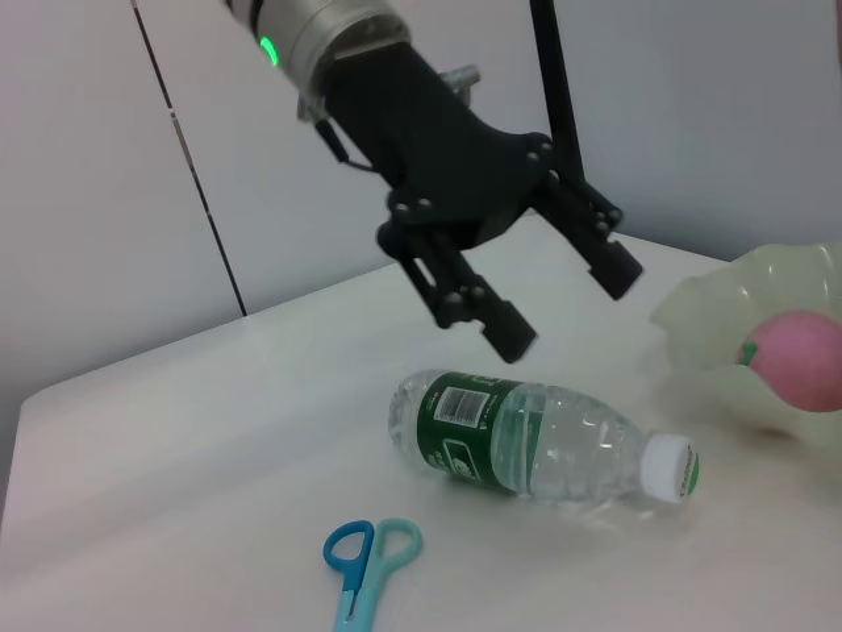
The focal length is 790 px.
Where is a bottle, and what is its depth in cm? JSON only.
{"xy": [542, 441], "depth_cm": 40.8}
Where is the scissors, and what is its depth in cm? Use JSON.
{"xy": [366, 573], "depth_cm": 40.6}
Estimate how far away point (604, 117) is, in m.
0.837
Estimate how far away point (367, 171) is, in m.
0.824
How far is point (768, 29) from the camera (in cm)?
58.8
